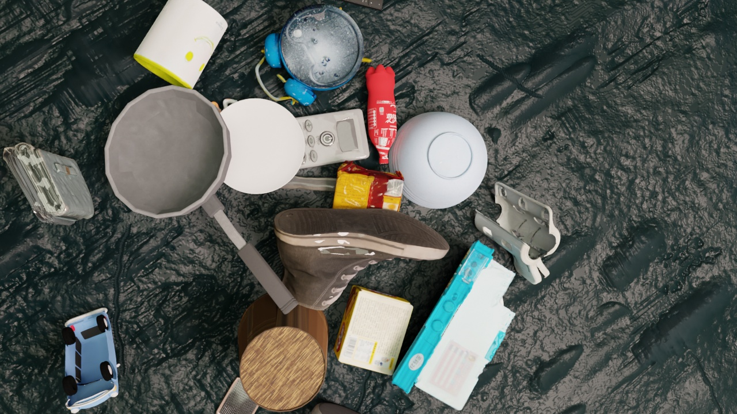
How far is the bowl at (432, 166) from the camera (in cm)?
77.2
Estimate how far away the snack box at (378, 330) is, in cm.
76.5
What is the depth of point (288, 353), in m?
0.63
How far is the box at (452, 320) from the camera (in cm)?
77.3
